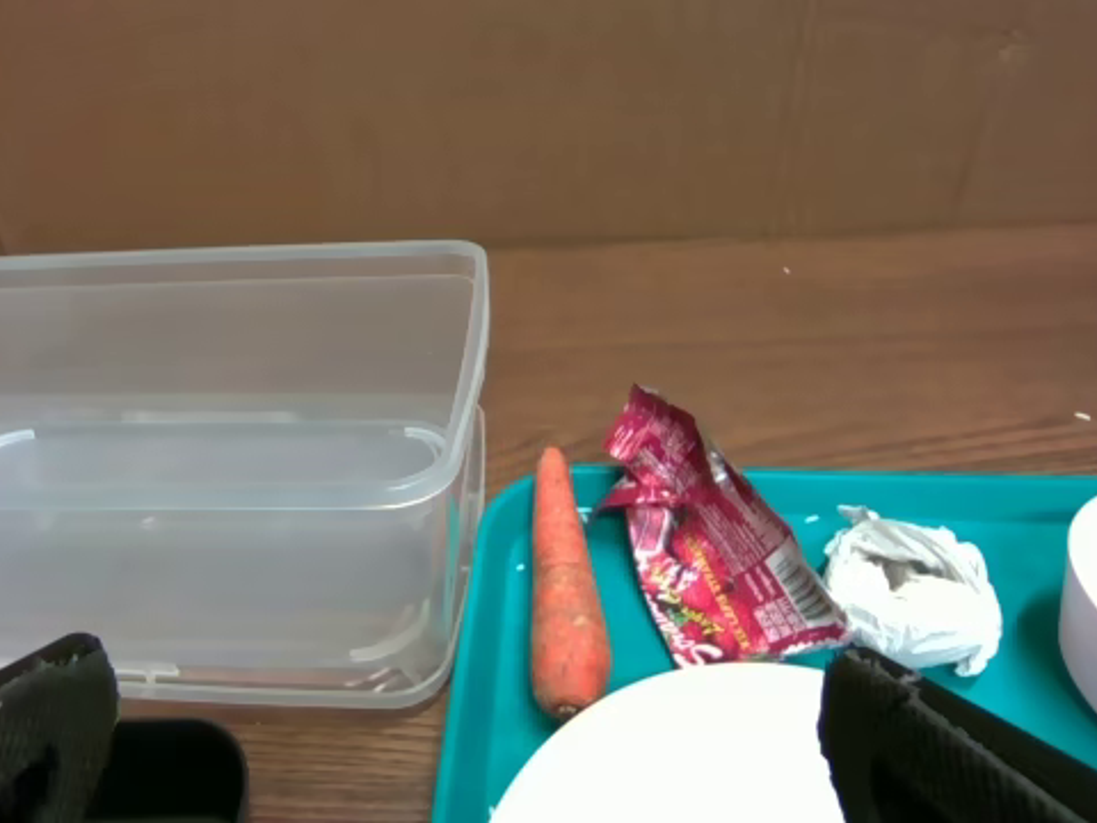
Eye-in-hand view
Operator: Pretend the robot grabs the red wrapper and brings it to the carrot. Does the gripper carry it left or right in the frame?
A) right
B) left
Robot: B) left
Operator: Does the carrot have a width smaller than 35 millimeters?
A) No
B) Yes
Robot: B) Yes
